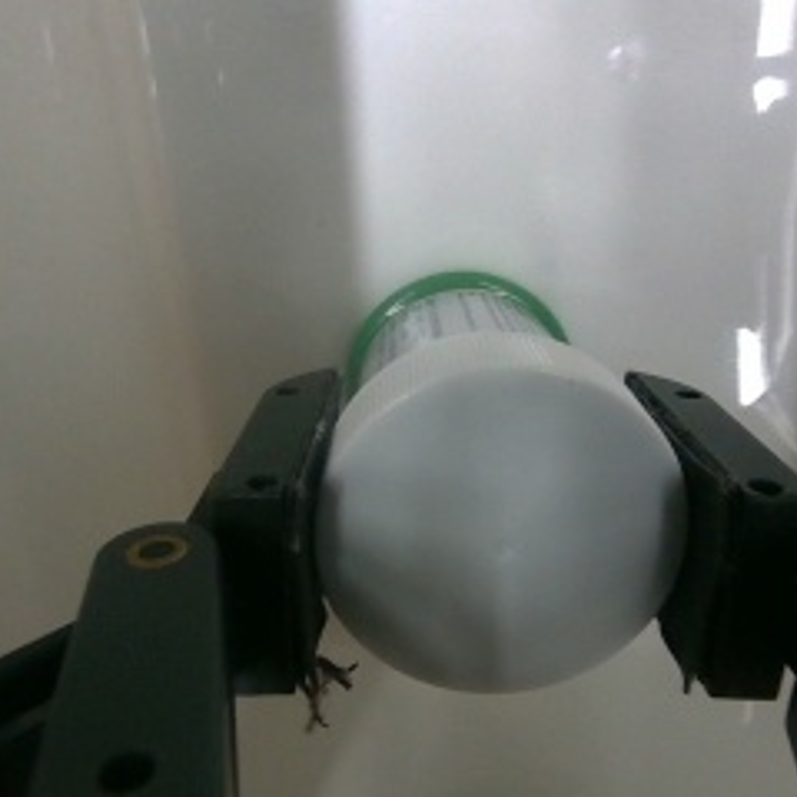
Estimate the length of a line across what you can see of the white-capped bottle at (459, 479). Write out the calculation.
Real size ≈ 4.0 cm
Edges: (331, 454), (686, 525)
Apparent size = sqrt((686 - 331)^2 + (525 - 454)^2) = 362 px
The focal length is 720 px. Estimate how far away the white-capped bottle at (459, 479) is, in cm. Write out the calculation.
Depth = focal length * real size / apparent size = 720 * 4.0 / 362 = 8.0 cm
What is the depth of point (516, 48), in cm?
11.2
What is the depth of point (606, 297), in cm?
12.6
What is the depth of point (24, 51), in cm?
11.4
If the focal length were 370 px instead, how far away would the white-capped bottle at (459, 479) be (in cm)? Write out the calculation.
Depth = focal length * real size / apparent size = 370 * 4.0 / 362 = 4.1 cm
